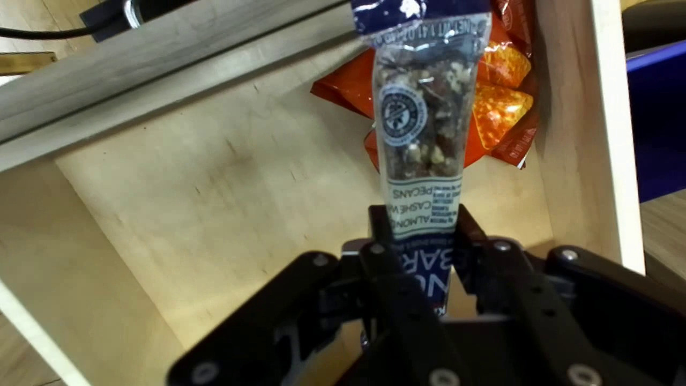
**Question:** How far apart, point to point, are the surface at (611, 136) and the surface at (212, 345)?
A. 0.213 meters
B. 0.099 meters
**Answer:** A. 0.213 meters

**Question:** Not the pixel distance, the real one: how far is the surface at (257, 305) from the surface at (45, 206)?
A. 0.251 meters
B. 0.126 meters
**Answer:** A. 0.251 meters

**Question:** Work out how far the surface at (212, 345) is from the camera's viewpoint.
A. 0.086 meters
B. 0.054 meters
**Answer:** A. 0.086 meters

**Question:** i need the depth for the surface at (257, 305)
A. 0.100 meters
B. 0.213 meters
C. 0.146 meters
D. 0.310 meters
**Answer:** A. 0.100 meters

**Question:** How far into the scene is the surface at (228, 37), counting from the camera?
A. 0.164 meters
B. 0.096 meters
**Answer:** A. 0.164 meters

